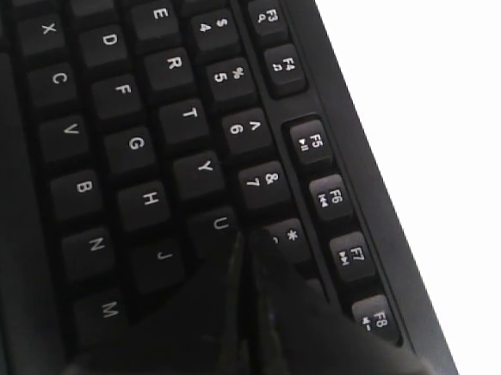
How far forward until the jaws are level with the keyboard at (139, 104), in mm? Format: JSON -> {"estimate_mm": 40}
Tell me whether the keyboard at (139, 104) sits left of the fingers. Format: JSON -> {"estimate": true}
